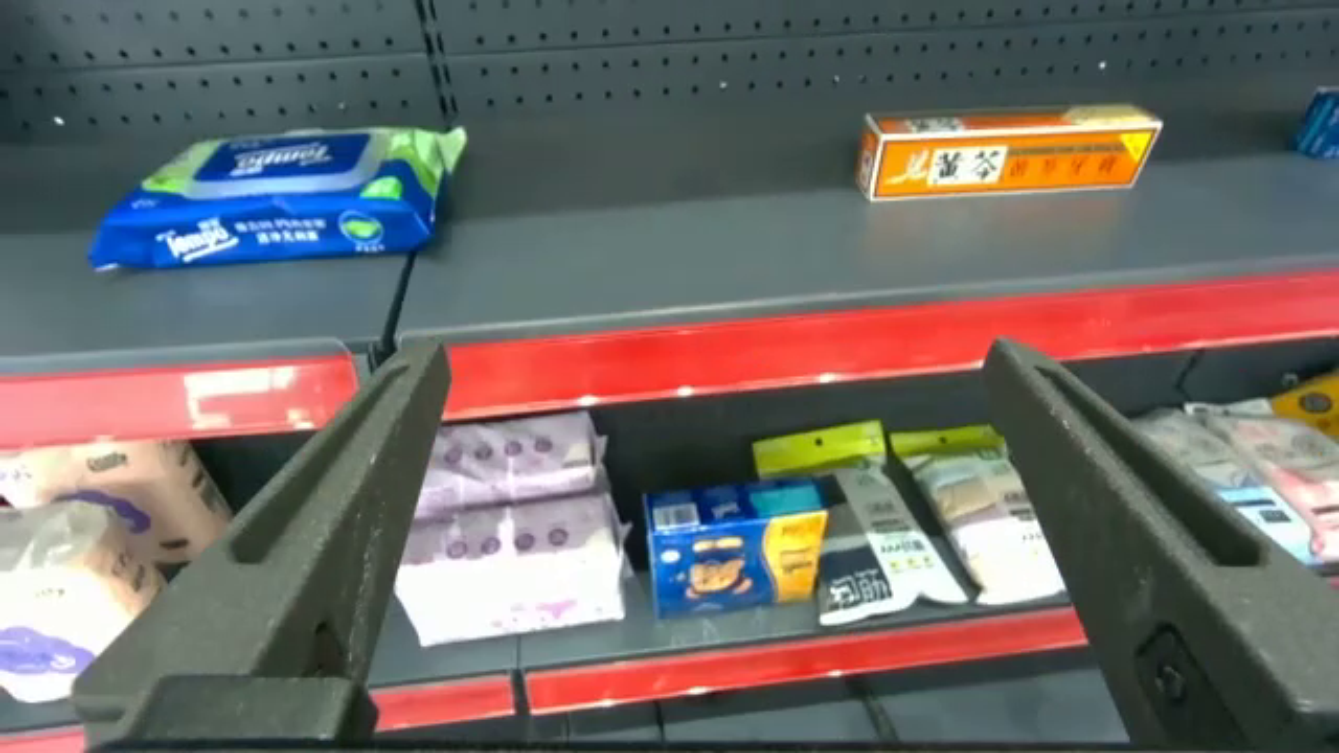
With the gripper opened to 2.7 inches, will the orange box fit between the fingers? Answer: yep
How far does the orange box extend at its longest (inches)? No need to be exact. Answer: ~8 inches
